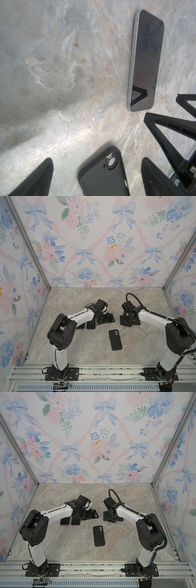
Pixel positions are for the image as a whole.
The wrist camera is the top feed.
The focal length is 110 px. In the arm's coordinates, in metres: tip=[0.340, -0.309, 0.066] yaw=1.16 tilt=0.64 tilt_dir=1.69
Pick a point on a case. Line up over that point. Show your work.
Case: pixel (102, 176)
Going straight down, the gripper lands at: (72, 137)
Offset right in the picture ≈ 0.047 m
Offset up in the picture ≈ -0.076 m
Picture right, in the arm's axes = (cos(yaw), sin(yaw)) = (cos(1.16), sin(1.16)) = (0.399, 0.917)
Picture up, in the arm's axes = (-sin(yaw), cos(yaw)) = (-0.917, 0.399)
Move = offset right * picture right + offset up * picture up = 0.047 * (0.399, 0.917) + (-0.076) * (-0.917, 0.399) = (0.088, 0.013) m
New position = tip + move = (0.340, -0.309) + (0.088, 0.013) = (0.428, -0.296) m
Length of the move = sqrt(0.088^2 + 0.013^2) = 0.089 m
Lined up before moving (within 0.02 m)? 0.089 >= 0.02, so no
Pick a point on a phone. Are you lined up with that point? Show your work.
Phone: pixel (145, 60)
Going straight down, the gripper lands at: (72, 137)
Offset right in the picture ≈ 0.125 m
Offset up in the picture ≈ 0.097 m
Picture right, in the arm's axes = (cos(yaw), sin(yaw)) = (cos(1.16), sin(1.16)) = (0.399, 0.917)
Picture up, in the arm's axes = (-sin(yaw), cos(yaw)) = (-0.917, 0.399)
Move = offset right * picture right + offset up * picture up = 0.125 * (0.399, 0.917) + 0.097 * (-0.917, 0.399) = (-0.039, 0.153) m
New position = tip + move = (0.340, -0.309) + (-0.039, 0.153) = (0.301, -0.156) m
Length of the move = sqrt((-0.039)^2 + 0.153^2) = 0.158 m
Lined up (within 0.02 m)? 0.158 >= 0.02, so no
